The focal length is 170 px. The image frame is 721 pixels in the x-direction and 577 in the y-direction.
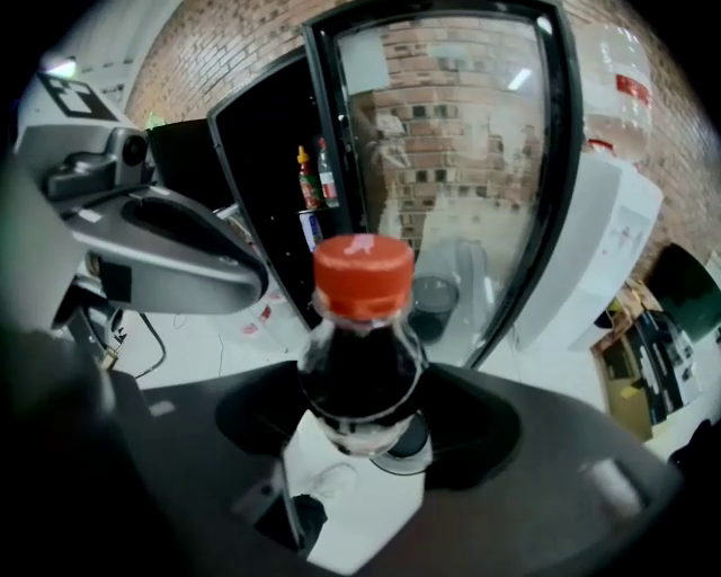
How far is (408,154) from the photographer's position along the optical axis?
0.54 metres

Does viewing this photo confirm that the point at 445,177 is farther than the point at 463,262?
No

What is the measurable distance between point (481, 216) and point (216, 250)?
833mm

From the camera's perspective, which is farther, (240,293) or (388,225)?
(388,225)

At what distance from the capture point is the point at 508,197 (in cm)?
51.5

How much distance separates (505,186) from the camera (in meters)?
0.49

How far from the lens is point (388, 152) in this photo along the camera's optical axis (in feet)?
1.79

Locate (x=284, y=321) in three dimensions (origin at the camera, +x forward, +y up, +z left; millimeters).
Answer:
(1042, -244, 506)

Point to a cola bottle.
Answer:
(361, 372)

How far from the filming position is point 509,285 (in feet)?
0.92

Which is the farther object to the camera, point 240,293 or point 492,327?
point 492,327

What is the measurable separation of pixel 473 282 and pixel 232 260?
2.703ft

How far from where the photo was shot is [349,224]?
0.999 feet

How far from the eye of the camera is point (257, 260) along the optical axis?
3.03 inches

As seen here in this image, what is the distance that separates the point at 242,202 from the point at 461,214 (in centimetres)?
79.6

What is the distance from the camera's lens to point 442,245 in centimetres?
73.1

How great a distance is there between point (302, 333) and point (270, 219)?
69.8cm

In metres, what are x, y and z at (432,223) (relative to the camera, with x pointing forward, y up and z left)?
(0.693, 0.268, -0.309)
